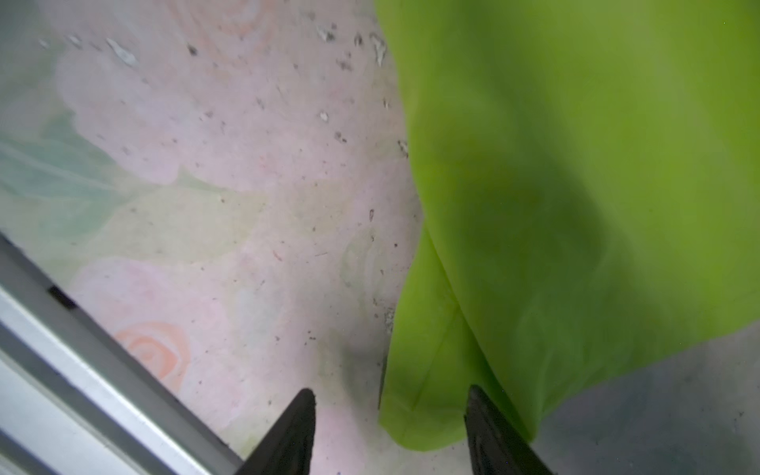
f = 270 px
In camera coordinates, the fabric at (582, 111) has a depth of 12.1 cm.
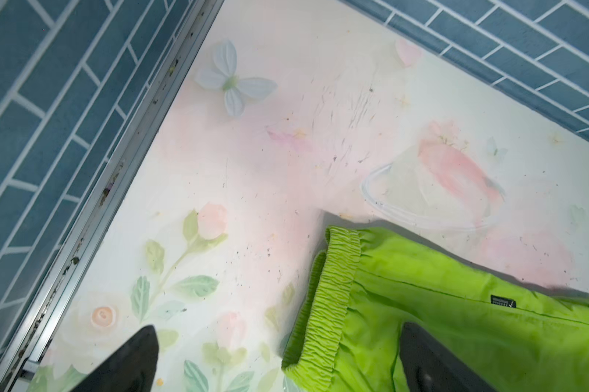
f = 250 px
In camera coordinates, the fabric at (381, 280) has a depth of 35.9 cm.
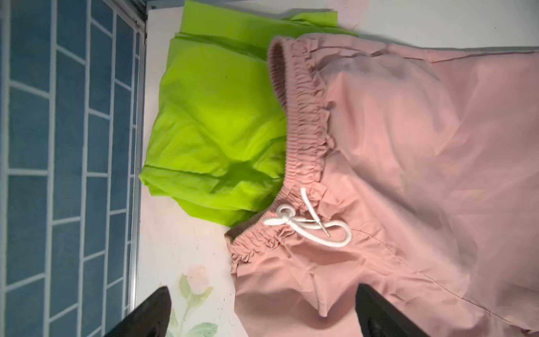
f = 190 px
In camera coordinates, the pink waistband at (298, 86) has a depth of 17.8 cm.
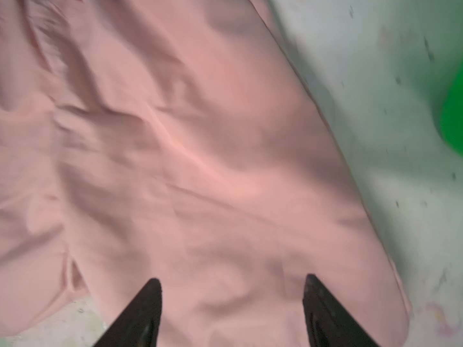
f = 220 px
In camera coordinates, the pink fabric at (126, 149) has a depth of 21.0 cm.
